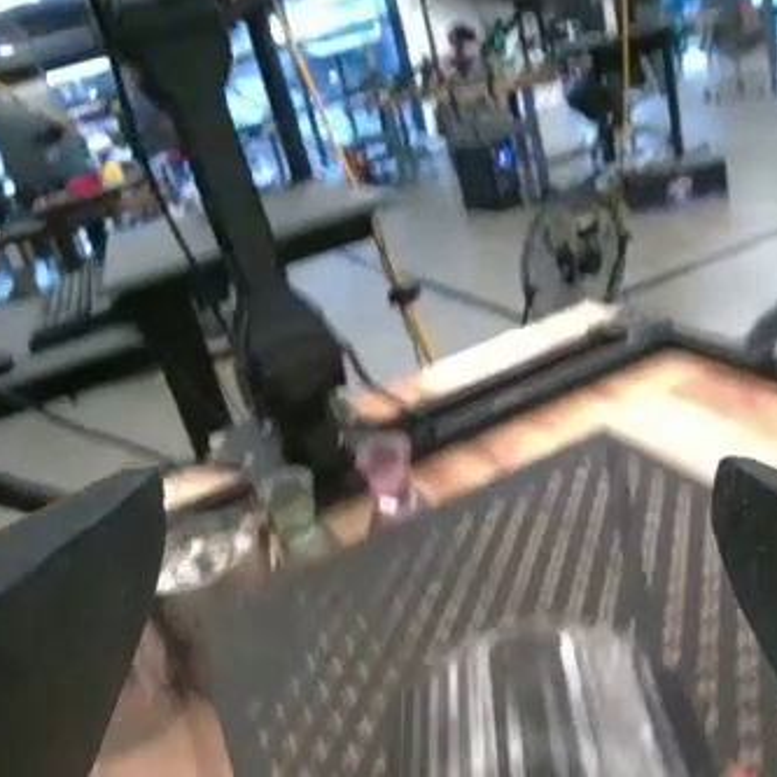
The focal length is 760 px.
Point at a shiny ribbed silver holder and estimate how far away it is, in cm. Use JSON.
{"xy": [535, 705], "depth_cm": 23.8}
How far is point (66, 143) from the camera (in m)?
3.641
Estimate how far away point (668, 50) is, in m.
4.396
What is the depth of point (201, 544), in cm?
47.4
